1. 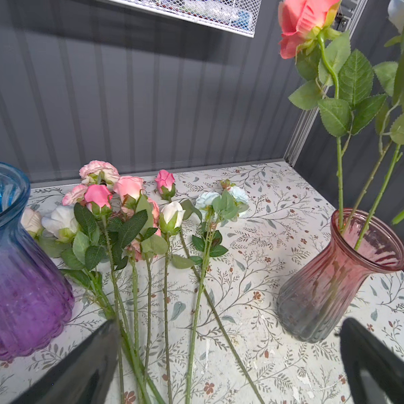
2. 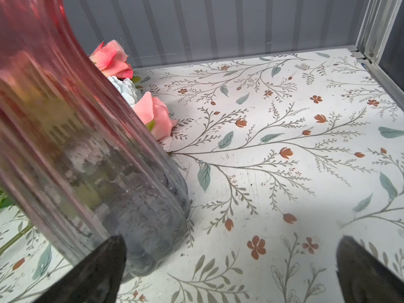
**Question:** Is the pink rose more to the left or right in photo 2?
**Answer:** left

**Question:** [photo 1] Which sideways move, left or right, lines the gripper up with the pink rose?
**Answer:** right

